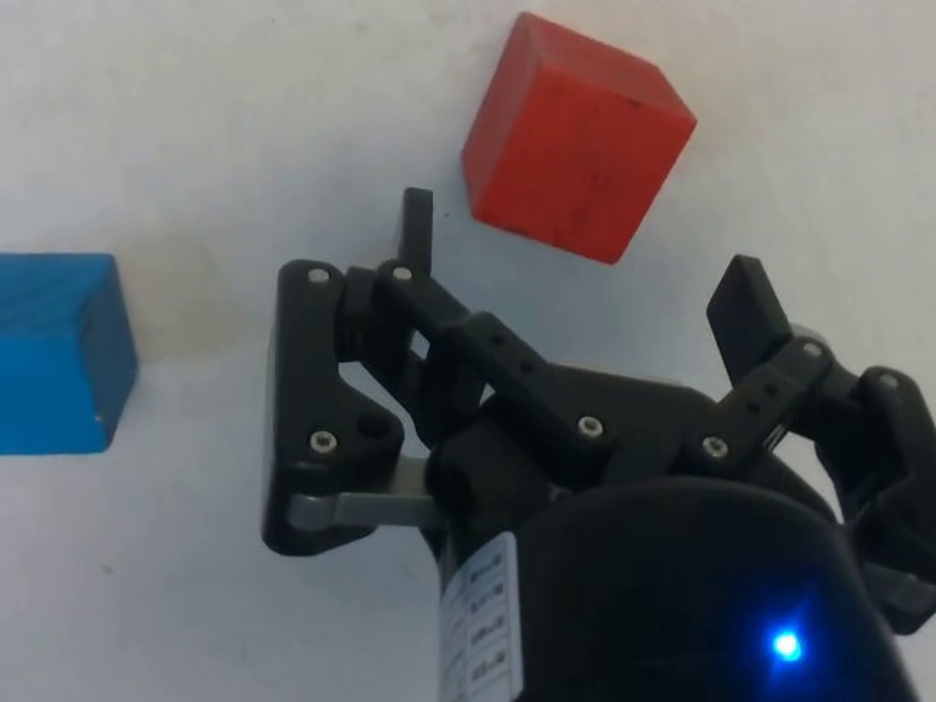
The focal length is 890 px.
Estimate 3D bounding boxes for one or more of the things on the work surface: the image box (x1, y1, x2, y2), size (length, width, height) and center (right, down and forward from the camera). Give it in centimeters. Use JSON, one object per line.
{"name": "red cube", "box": [462, 13, 696, 263], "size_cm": [5.0, 4.9, 5.3], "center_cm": [3.0, -6.7, 27.4]}

